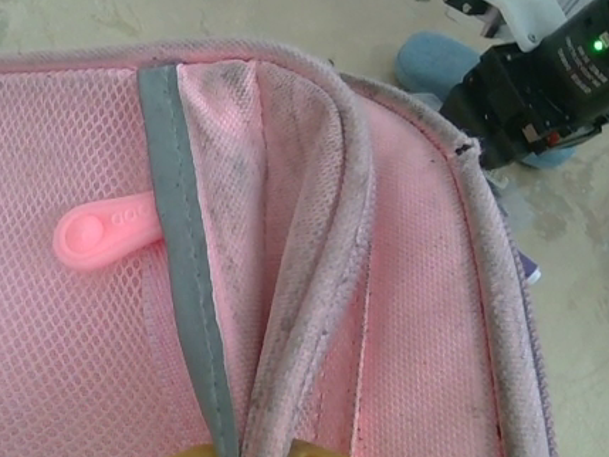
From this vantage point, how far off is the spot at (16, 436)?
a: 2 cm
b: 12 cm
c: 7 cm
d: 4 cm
b

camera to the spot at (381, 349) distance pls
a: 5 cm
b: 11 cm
b

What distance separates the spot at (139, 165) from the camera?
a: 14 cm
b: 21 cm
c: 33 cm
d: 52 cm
a

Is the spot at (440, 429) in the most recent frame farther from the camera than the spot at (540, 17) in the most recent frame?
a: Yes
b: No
b

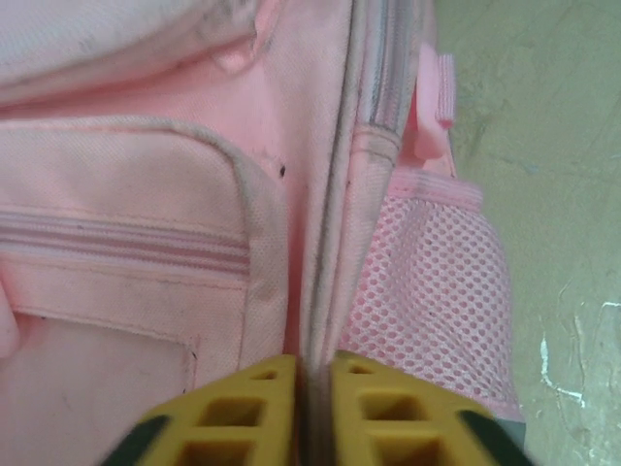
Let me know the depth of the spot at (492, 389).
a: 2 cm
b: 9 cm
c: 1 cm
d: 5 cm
b

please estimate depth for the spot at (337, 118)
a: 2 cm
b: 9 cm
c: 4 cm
b

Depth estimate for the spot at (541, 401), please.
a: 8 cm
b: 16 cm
b

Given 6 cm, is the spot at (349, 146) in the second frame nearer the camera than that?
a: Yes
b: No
b

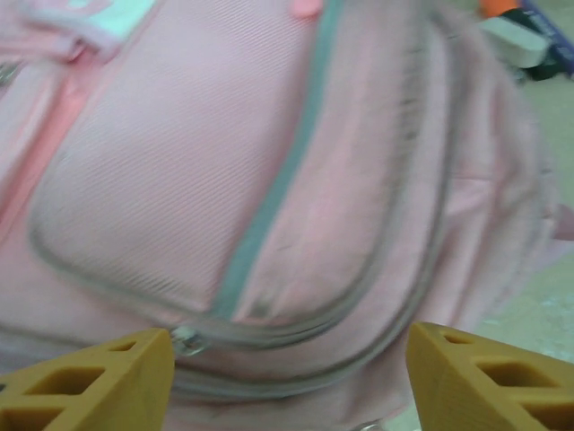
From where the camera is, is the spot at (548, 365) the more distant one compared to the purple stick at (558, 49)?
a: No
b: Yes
a

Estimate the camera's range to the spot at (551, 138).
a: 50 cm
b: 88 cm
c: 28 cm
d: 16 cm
c

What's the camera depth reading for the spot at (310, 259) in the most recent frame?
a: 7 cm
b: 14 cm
b

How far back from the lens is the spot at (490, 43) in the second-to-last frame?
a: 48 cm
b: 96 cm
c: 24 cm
c

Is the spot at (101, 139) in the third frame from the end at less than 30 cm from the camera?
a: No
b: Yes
b

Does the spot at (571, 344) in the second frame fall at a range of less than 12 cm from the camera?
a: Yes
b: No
b

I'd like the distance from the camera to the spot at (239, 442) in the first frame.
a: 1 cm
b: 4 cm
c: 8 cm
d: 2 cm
c

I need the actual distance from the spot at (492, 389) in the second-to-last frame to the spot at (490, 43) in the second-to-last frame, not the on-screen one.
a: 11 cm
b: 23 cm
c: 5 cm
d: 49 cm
b

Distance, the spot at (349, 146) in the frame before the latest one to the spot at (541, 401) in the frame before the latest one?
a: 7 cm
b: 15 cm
b

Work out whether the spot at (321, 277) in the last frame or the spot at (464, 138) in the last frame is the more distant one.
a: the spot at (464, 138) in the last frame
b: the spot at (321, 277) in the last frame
a

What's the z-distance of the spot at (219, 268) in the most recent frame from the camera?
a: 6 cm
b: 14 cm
b

